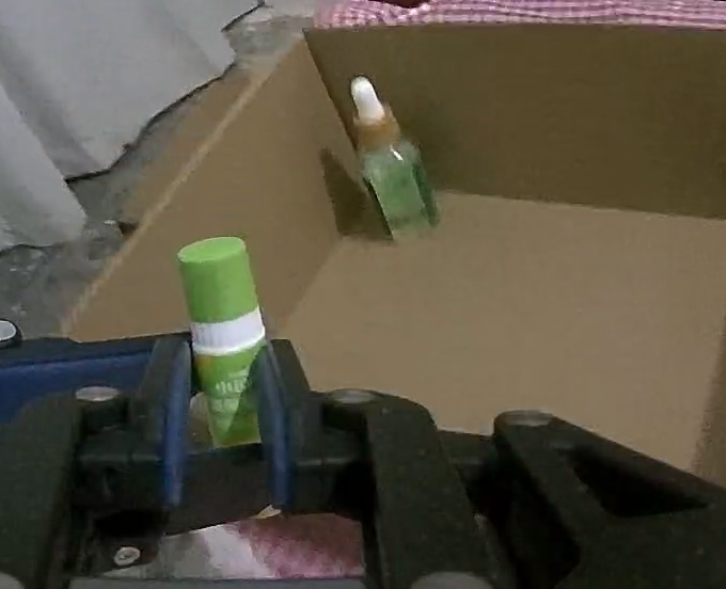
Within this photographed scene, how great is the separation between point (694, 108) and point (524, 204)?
0.115 metres

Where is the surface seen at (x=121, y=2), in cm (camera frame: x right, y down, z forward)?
(-43.9, -53.7, 135.5)

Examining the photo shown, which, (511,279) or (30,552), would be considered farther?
(511,279)

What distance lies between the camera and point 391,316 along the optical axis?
0.413 meters

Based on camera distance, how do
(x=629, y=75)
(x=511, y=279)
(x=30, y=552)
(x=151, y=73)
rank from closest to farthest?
(x=30, y=552) → (x=629, y=75) → (x=511, y=279) → (x=151, y=73)

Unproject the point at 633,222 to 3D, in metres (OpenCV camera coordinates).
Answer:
(0.141, -0.033, 0.396)

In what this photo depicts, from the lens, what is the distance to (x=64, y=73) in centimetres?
129.3

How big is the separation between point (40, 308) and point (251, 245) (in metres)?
0.983

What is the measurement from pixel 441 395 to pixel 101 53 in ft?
3.951

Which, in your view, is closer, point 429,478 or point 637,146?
point 429,478

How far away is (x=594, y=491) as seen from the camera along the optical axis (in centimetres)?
8.3

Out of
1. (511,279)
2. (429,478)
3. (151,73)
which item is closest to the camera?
(429,478)

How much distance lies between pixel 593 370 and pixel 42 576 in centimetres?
32.1

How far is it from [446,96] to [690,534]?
0.365m

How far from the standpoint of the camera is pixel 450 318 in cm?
40.0

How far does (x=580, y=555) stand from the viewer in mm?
68

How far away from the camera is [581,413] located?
0.339 meters

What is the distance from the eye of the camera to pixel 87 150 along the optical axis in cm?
139.1

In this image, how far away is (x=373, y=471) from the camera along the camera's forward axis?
0.276ft

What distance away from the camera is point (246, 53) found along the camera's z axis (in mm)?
1585

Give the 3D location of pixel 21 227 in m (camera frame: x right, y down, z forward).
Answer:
(-0.614, -0.112, 1.351)

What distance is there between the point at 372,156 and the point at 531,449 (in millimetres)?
336
